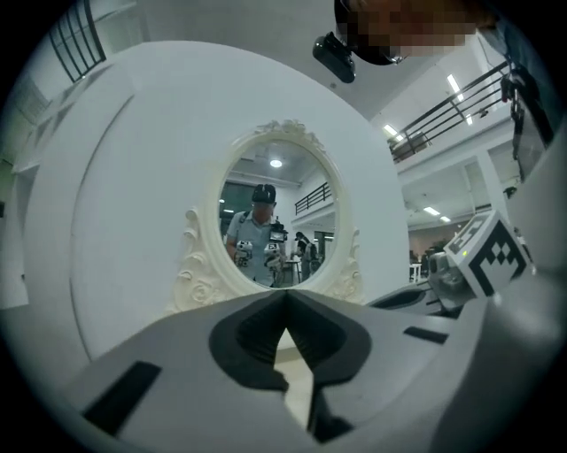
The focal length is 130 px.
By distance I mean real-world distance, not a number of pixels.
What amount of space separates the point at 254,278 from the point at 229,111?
28.24 inches

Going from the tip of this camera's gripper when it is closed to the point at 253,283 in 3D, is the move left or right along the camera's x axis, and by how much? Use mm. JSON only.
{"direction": "left", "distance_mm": 99}

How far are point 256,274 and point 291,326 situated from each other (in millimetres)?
327

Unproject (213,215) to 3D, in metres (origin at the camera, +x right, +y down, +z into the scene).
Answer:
(-0.198, -0.028, 0.347)

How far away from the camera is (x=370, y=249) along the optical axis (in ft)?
1.722

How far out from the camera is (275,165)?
19.07 inches

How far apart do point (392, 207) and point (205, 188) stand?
935 mm

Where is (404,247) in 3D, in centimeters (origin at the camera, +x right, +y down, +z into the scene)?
(71.8, 13.2, 63.2)

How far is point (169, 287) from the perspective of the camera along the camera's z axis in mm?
323

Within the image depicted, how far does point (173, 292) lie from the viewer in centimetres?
28.4

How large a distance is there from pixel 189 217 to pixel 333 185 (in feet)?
1.800

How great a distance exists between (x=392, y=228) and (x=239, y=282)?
2.563 feet

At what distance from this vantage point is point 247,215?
424mm

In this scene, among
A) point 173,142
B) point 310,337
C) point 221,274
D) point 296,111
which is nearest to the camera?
point 310,337

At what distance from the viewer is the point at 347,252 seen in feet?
1.501

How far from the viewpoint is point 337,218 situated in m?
0.524

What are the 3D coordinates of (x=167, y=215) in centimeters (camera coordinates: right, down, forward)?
(-38.4, -3.3, 36.0)

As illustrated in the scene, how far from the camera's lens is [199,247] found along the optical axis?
0.330 meters

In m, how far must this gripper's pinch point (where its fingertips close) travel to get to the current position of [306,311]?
0.030

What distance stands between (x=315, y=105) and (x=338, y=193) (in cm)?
59.6

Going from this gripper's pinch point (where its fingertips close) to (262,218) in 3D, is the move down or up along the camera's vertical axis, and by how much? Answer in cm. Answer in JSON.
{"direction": "up", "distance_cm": 7.8}

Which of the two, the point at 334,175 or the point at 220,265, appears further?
the point at 334,175

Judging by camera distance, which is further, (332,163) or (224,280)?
(332,163)

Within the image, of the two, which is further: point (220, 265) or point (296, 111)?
point (296, 111)

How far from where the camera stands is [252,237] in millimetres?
418

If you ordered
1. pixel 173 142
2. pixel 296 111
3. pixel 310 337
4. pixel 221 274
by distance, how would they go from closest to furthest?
pixel 310 337 → pixel 221 274 → pixel 173 142 → pixel 296 111

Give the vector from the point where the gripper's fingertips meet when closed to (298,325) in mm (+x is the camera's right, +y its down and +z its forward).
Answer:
(3, 22, -24)
